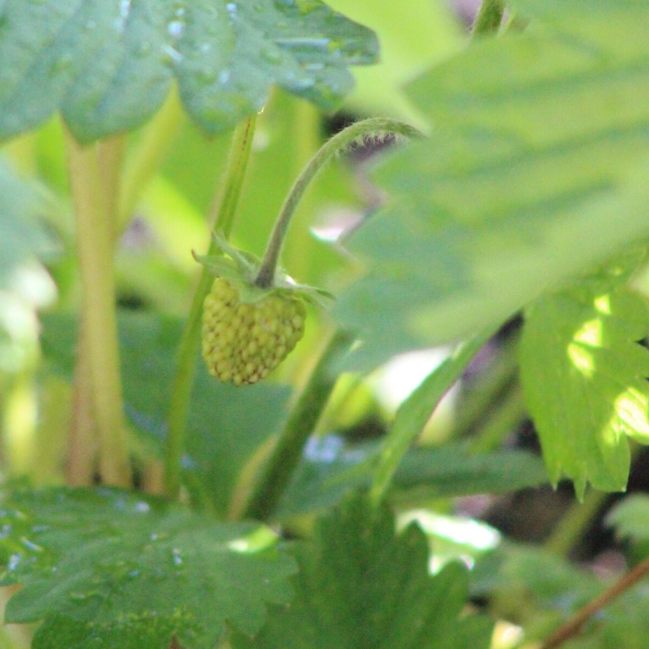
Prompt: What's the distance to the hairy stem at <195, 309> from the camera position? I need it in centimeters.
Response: Its depth is about 21.7 cm.

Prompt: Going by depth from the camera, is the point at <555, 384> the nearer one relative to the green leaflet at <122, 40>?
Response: No

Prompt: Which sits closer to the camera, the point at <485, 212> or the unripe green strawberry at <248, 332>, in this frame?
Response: The point at <485, 212>.

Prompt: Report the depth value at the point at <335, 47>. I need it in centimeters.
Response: Approximately 18.4 cm.

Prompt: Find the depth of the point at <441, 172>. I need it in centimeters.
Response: Around 14.9 cm.

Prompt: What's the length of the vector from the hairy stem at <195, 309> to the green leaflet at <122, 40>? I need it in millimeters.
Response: The distance is about 45 mm.

